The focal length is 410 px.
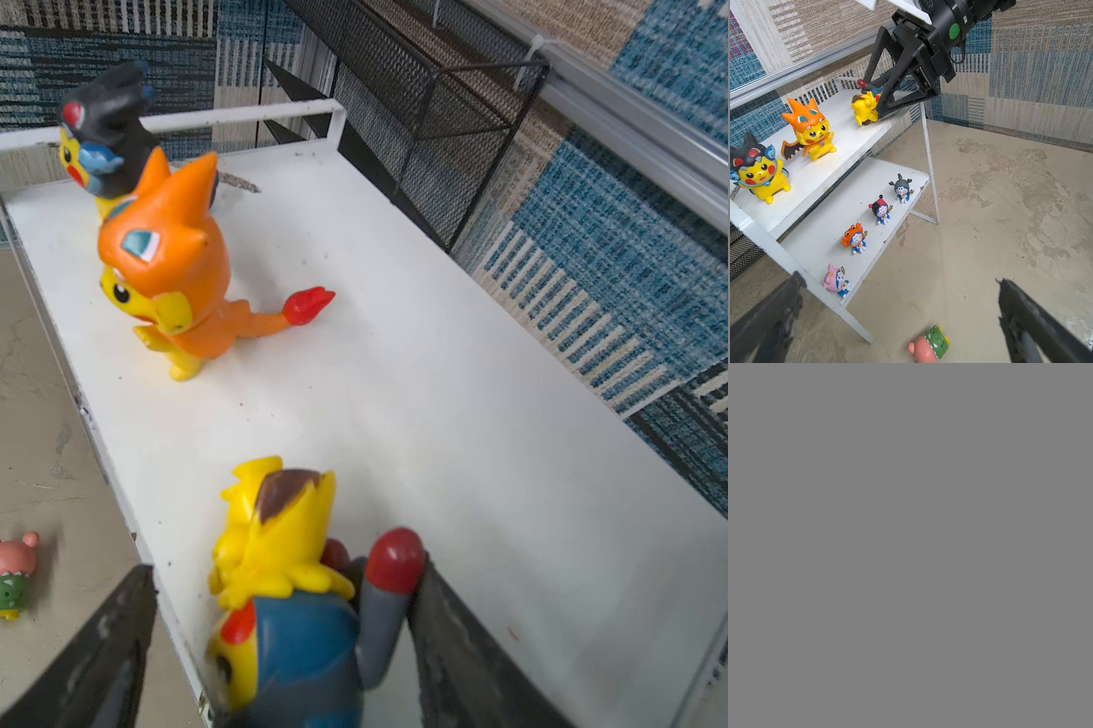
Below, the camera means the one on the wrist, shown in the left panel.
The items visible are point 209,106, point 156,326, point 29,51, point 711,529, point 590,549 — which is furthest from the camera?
point 209,106

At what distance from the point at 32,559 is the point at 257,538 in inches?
15.32

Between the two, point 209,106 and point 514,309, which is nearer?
point 514,309

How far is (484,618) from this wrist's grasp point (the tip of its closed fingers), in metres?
0.075

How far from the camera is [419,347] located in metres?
0.195

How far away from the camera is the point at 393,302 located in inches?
8.11

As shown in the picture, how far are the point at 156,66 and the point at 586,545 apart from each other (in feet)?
2.335

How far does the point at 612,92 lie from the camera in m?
0.350

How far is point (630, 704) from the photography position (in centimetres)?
14.0

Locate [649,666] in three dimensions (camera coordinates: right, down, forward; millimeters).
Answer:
(86, 88, 149)

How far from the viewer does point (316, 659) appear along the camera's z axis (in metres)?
0.080

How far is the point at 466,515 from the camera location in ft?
0.510

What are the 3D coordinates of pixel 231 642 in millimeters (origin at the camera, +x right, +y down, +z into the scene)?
(-27, 54, 81)

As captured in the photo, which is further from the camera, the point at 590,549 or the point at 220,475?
the point at 590,549

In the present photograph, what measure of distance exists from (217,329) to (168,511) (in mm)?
57

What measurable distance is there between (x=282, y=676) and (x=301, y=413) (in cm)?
8.6

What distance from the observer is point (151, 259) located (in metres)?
0.101

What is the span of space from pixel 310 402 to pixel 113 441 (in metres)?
0.071

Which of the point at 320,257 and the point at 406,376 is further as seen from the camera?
the point at 320,257

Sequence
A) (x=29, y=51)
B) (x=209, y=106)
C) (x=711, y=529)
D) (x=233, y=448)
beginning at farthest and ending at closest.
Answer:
1. (x=209, y=106)
2. (x=29, y=51)
3. (x=711, y=529)
4. (x=233, y=448)

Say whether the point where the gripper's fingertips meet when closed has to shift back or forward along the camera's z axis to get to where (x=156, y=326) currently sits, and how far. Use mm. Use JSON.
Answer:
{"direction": "forward", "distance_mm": 23}

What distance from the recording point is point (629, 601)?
0.525ft

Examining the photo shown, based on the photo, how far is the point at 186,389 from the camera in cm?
14.2

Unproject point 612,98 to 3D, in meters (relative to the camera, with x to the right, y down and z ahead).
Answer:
(0.182, -0.188, 0.351)

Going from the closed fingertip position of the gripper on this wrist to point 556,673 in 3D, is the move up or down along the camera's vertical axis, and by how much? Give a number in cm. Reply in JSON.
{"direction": "down", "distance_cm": 3.6}

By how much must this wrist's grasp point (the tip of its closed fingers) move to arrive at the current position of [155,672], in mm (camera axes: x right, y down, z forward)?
(-166, 210, 249)

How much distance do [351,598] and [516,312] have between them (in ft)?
1.535
